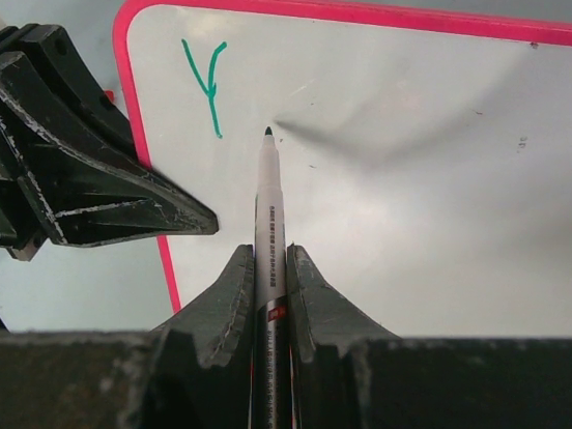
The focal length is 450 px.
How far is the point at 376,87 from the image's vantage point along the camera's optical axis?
0.559 feet

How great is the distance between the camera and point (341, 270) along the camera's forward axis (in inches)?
9.49

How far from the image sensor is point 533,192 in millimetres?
182

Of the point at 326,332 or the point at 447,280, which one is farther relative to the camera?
the point at 447,280

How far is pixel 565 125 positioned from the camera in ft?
0.533

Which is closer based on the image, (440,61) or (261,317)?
(261,317)

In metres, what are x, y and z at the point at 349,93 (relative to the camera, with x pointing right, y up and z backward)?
(0.025, 0.047, -0.175)

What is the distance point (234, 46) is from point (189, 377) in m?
0.153

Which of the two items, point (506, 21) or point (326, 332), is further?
point (506, 21)

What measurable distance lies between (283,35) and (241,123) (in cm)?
4.5

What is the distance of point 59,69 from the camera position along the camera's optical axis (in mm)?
202

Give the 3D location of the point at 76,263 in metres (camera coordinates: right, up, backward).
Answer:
(-0.191, -0.045, -0.399)

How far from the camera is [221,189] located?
22.3cm

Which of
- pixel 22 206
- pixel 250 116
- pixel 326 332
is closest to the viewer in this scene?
pixel 326 332

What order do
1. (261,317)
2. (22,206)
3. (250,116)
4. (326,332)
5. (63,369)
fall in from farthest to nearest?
1. (22,206)
2. (250,116)
3. (261,317)
4. (326,332)
5. (63,369)

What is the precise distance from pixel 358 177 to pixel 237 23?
82 millimetres

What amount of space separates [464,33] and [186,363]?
5.89 inches

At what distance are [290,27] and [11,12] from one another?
428mm

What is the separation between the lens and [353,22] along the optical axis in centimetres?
15.7

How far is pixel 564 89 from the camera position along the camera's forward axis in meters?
0.155

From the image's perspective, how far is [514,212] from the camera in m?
0.190

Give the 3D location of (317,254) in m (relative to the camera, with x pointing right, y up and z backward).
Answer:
(0.016, -0.021, -0.238)

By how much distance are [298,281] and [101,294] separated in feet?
1.082
